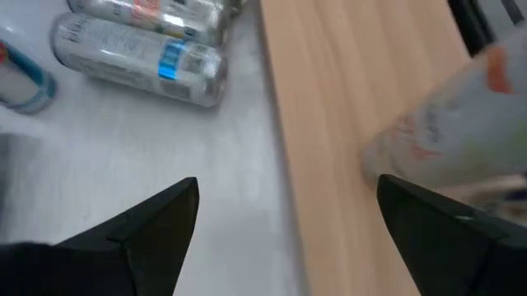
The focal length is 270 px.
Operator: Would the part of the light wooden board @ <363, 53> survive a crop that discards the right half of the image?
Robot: No.
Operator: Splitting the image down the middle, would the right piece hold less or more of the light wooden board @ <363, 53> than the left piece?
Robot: More.
